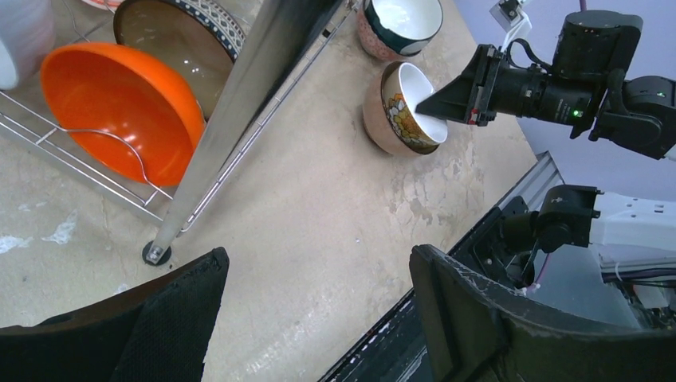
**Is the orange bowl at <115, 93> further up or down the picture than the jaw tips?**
up

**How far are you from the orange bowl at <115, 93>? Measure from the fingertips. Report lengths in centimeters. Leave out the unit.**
20.2

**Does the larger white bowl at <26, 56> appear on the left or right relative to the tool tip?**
left

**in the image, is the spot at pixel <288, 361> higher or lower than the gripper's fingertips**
lower

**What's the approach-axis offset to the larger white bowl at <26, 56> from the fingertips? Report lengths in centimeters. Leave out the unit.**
12.7

